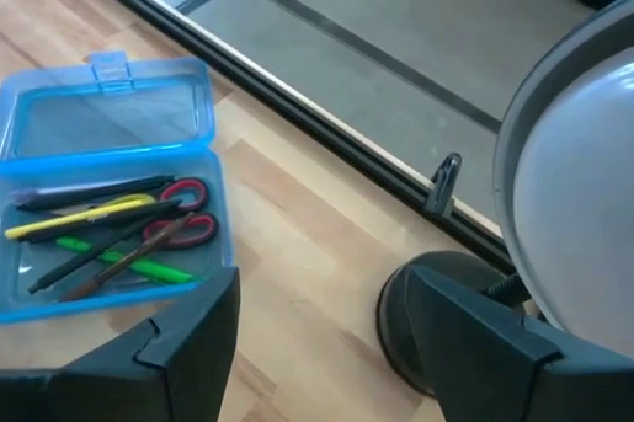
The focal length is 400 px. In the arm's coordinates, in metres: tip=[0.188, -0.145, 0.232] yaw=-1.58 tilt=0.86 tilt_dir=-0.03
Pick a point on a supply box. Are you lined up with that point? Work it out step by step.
Supply box: at (89, 209)
Where the gripper would land if lowered vertically: (299, 389)
Gap right in the picture ≈ -0.198 m
Gap up in the picture ≈ 0.152 m
Picture right, in the arm's axes = (cos(yaw), sin(yaw)) = (cos(-1.58), sin(-1.58)) = (-0.009, -1.000)
Picture up, in the arm's axes = (-sin(yaw), cos(yaw)) = (1.000, -0.009)
Move = gap right * picture right + gap up * picture up = -0.198 * (-0.009, -1.000) + 0.152 * (1.000, -0.009) = (0.154, 0.197) m
Target = tip + move = (0.188, -0.145) + (0.154, 0.197) = (0.342, 0.052) m
Length of the move = sqrt(0.154^2 + 0.197^2) = 0.250 m
Lined up (within 0.02 m)? 0.250 >= 0.02, so no
